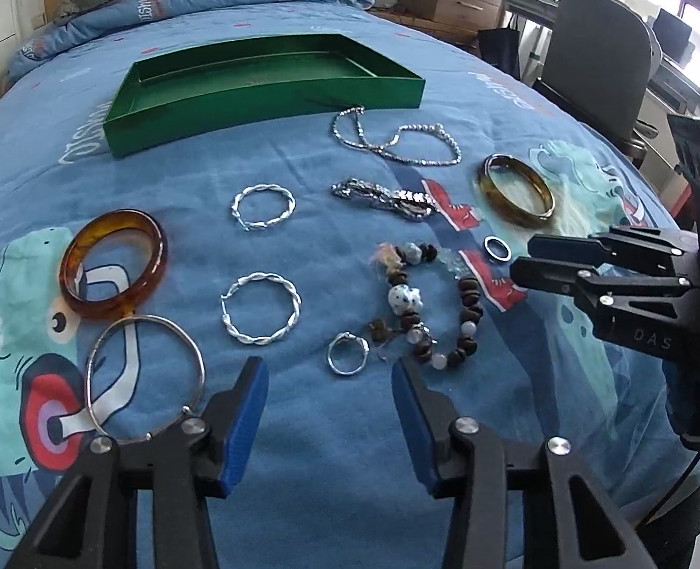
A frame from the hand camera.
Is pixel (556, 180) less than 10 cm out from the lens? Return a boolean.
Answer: false
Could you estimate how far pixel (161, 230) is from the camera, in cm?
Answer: approximately 16.7 cm
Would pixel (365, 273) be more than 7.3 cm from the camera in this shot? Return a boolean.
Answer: true
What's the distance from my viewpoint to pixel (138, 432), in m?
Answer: approximately 0.116 m
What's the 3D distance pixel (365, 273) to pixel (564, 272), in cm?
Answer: approximately 11.2 cm
